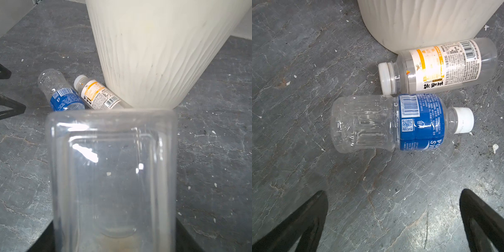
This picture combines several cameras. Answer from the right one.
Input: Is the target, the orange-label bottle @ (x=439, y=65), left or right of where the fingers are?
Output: right
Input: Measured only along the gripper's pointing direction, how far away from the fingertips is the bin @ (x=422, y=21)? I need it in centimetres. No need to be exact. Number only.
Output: 13
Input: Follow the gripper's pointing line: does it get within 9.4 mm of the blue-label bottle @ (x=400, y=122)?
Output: no
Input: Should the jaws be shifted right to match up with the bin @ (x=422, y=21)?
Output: yes
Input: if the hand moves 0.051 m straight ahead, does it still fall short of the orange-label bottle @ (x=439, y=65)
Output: yes
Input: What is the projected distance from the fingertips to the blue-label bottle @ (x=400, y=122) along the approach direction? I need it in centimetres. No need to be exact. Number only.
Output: 7
